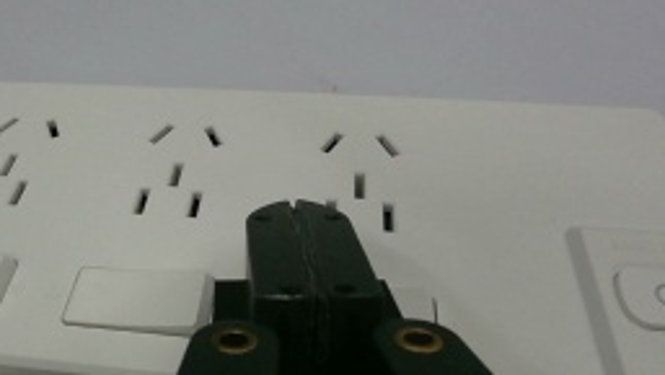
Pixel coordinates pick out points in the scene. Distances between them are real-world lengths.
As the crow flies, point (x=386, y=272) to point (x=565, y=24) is 6 inches.
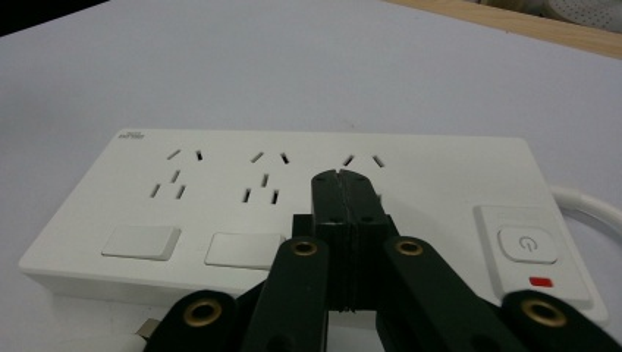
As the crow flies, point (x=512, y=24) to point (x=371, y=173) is 11 inches.
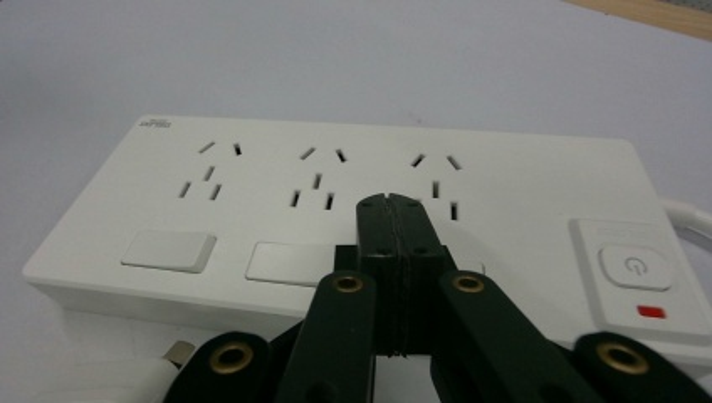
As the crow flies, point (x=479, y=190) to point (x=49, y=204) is 8 inches.
